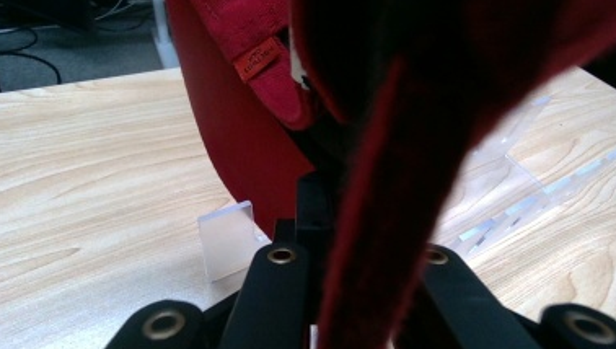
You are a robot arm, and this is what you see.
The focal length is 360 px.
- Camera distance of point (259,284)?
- 65 mm.
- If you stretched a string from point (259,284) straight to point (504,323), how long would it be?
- 41 mm.
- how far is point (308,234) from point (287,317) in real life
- 30 mm.
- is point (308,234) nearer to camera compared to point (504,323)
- Nope.
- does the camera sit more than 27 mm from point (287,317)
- Yep.
